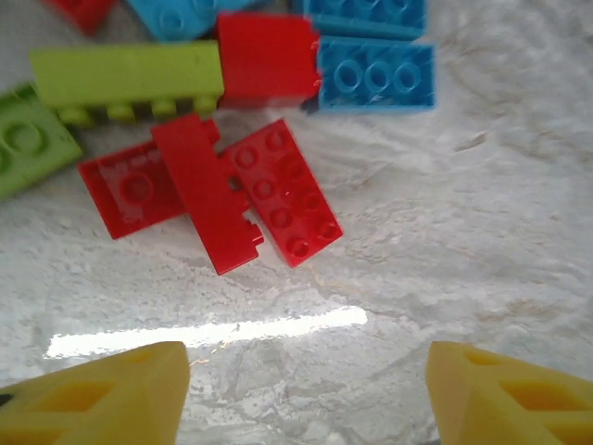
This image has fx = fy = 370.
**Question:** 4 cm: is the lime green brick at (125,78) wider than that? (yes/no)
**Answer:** No.

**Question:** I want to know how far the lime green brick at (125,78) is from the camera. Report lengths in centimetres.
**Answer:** That's 13.2 cm.

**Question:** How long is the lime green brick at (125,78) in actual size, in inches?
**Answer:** It's 2.5 in long.

